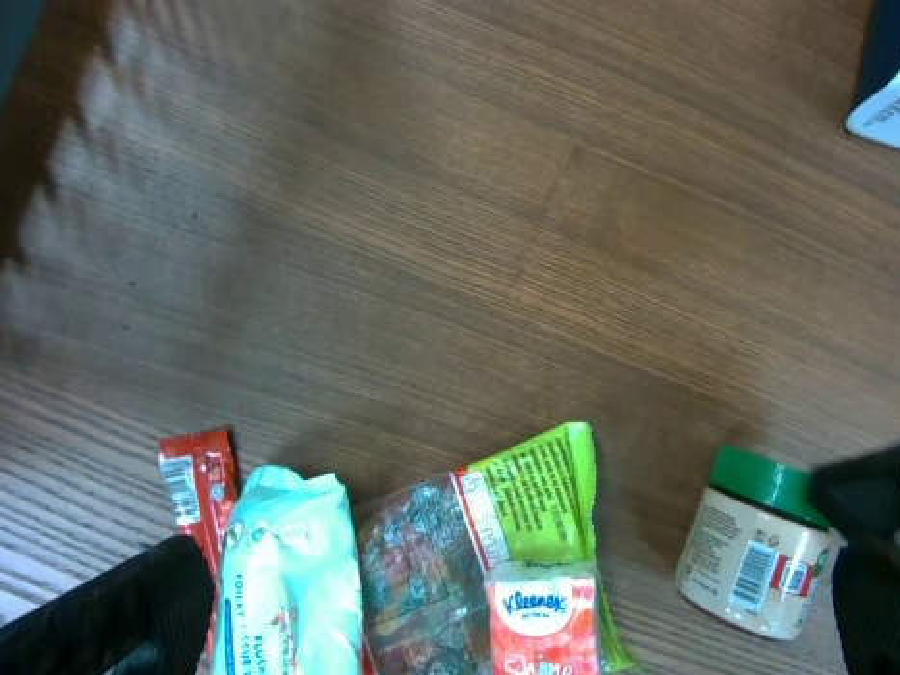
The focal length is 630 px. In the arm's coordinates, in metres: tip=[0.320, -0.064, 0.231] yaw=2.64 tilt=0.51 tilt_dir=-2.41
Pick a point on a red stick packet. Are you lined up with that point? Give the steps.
Red stick packet: at (197, 454)
Where the gripper would land: (439, 421)
Error right in the image ≈ -0.121 m
Error up in the image ≈ -0.015 m
Image right, in the arm's axes = (cos(yaw), sin(yaw)) = (cos(2.64), sin(2.64)) = (-0.877, 0.481)
Image up, in the arm's axes = (-sin(yaw), cos(yaw)) = (-0.481, -0.877)
Move = error right * image right + error up * image up = -0.121 * (-0.877, 0.481) + (-0.015) * (-0.481, -0.877) = (0.113, -0.045) m
Target = tip + move = (0.320, -0.064) + (0.113, -0.045) = (0.433, -0.109) m
Distance to move = sqrt(0.113^2 + (-0.045)^2) = 0.122 m
Lined up (within 0.02 m)? 0.122 >= 0.02, so no
